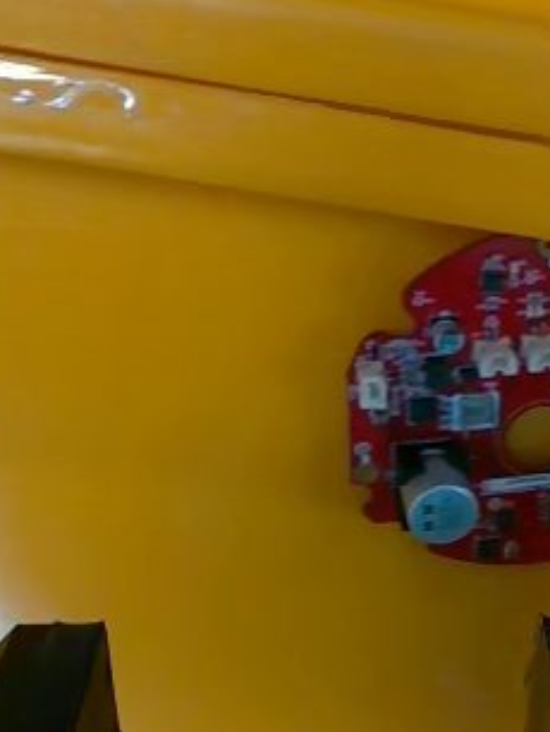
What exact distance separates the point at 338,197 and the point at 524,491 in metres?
0.114

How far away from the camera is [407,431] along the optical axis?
220mm

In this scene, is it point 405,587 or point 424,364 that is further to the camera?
point 405,587

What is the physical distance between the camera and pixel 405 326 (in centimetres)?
22.1

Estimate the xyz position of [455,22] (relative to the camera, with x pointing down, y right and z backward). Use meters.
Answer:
(-0.053, 0.028, -0.138)

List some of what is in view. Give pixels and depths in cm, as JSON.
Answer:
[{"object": "round red circuit board", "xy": [541, 403], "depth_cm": 21.8}]

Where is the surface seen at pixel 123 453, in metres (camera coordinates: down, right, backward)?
(0.020, -0.035, -0.229)

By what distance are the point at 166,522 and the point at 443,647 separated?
0.079 metres

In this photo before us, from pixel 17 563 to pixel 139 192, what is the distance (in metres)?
0.095

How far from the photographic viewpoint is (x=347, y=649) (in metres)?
0.251

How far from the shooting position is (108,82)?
0.138 meters

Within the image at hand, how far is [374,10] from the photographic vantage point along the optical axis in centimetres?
13.7

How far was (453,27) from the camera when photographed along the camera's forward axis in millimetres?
137

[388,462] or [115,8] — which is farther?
[388,462]

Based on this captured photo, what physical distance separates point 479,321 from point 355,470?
4.6 cm

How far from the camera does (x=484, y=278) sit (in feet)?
0.662

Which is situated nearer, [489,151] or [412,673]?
[489,151]

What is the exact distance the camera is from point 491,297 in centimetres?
20.5
